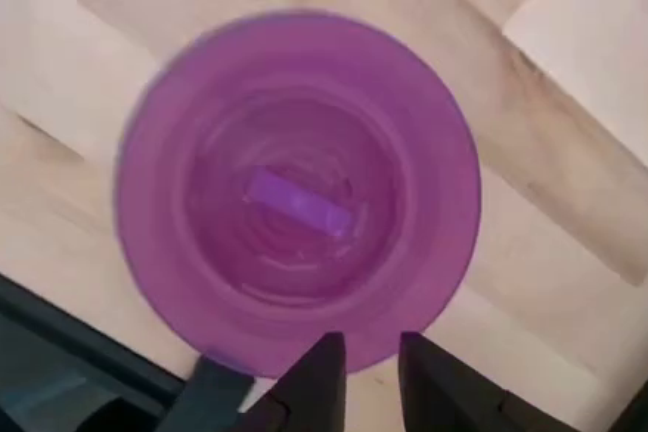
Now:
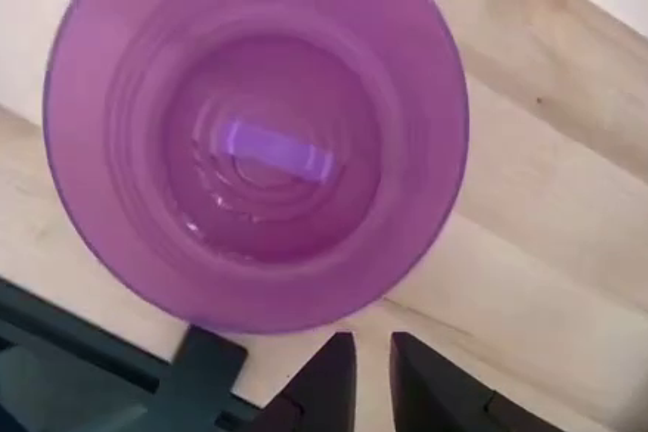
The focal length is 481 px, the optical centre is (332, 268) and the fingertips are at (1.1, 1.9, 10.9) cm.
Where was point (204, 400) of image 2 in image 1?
[211, 416]
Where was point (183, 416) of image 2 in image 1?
[192, 429]
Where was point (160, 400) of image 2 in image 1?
[172, 414]
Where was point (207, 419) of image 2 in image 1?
out of view
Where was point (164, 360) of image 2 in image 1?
[181, 379]
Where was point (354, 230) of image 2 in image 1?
[360, 282]
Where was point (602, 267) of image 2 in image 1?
[557, 326]
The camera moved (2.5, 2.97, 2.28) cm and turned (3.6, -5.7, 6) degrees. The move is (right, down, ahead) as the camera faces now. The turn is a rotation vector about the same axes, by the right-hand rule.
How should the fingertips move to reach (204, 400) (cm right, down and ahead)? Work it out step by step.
Match in image 1: (211, 416)
Lens distortion: small
Without the rotation = (211, 416) rotated by (-3.6, 5.7, -6) degrees = (276, 456)
Parallax in x = 276 - 204 = 72 px
Pixels from centre = 276 - 332 = -56 px
Depth = (focal length * move right - pixels from centre * move ahead) / parallax = (481 * 2.5 - (-56) * 2.28) / 72 = (1202.5 - (-127.68)) / 72 = 1330.18 / 72 = 18.5 cm
Right of the camera = (x - centre x) * depth / focal length = (204 - 332) * 18.5 / 481 = -4.9 cm
Down from the camera = (y - centre y) * depth / focal length = (400 - 268) * 18.5 / 481 = 5.1 cm
From the fingertips = (right, down, depth) - fingertips = (-4.9, 5.1, 18.5) - (1.1, 1.9, 10.9) = (-6.0, 3.2, 7.6) cm
If I closed now, would that point be between the fingertips? no
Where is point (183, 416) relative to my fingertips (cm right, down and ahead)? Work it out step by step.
Match in image 1: (192, 429)
Lens distortion: small
Without the rotation = (192, 429) rotated by (-3.6, 5.7, -6) degrees = (259, 471)
Parallax in x = 259 - 183 = 76 px
Pixels from centre = 259 - 332 = -73 px
Depth = (focal length * move right - pixels from centre * move ahead) / parallax = (481 * 2.5 - (-73) * 2.28) / 76 = (1202.5 - (-166.44)) / 76 = 1368.94 / 76 = 18.0 cm
Right of the camera = (x - centre x) * depth / focal length = (183 - 332) * 18.0 / 481 = -5.6 cm
Down from the camera = (y - centre y) * depth / focal length = (416 - 268) * 18.0 / 481 = 5.5 cm
From the fingertips = (right, down, depth) - fingertips = (-5.6, 5.5, 18.0) - (1.1, 1.9, 10.9) = (-6.7, 3.6, 7.1) cm
If I closed now, would that point be between the fingertips? no
